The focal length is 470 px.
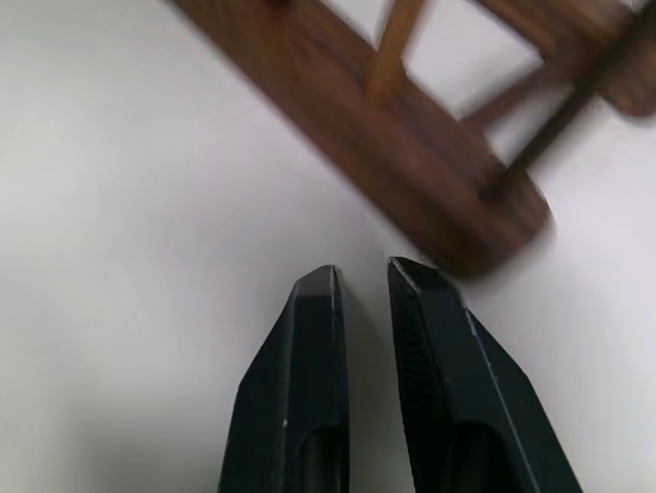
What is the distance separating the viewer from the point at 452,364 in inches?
2.56

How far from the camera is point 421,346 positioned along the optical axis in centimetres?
7.0

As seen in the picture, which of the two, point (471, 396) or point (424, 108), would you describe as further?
point (424, 108)

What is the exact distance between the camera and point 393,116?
108mm

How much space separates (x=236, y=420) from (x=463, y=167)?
0.074 metres

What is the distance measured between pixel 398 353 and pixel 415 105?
0.206 ft

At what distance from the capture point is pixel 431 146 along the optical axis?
107 millimetres

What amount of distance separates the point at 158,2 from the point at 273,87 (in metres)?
0.045

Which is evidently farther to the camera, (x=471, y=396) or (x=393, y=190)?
(x=393, y=190)

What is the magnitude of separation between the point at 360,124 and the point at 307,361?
6.3 centimetres

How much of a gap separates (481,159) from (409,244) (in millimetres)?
25

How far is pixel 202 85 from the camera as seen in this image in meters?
0.122

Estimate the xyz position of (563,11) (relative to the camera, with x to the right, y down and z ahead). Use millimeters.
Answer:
(72, -72, 144)

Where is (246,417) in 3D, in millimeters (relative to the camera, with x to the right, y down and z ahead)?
(-11, 23, 62)

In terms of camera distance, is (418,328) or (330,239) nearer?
(418,328)

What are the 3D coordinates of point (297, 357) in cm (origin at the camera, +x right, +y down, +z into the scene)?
(-0.4, 1.6, 6.6)

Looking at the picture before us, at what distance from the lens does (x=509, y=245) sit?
10.3cm

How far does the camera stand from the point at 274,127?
12.0 centimetres

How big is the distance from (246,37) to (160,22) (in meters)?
0.027

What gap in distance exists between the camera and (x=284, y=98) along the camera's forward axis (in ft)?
0.396

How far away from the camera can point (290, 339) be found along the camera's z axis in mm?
69
